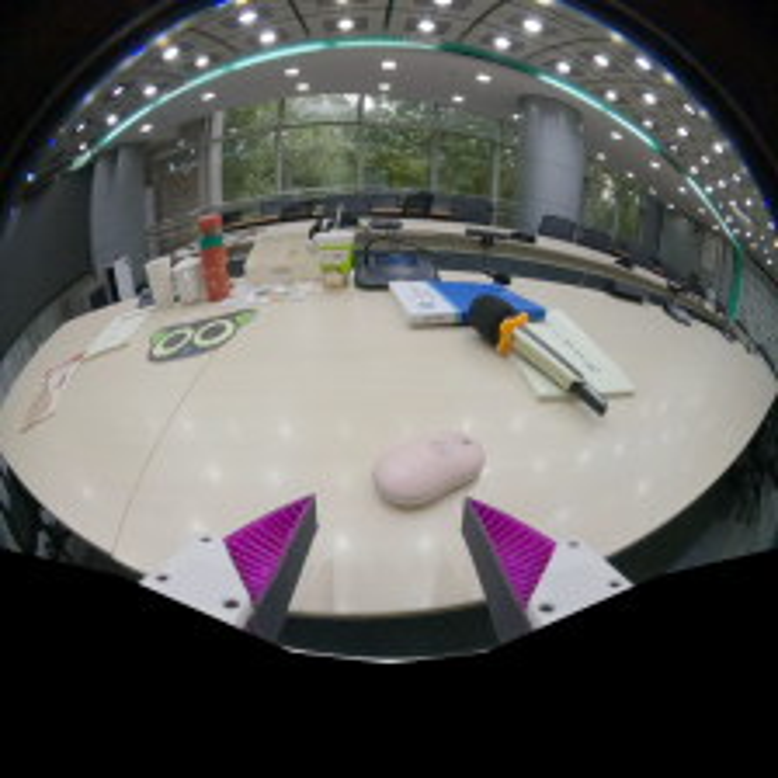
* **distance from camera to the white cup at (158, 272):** 563mm
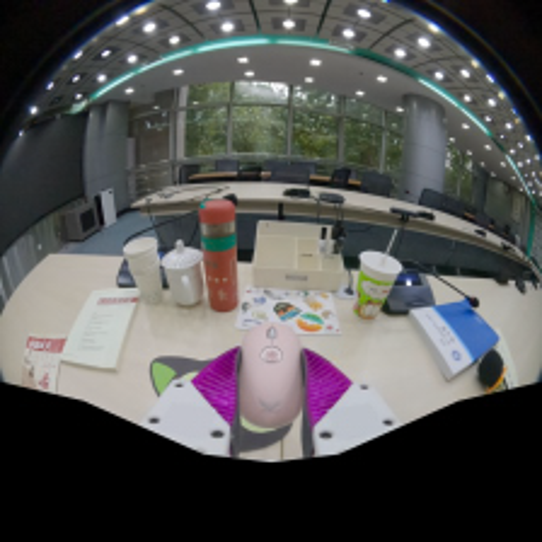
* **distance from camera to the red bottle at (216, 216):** 337mm
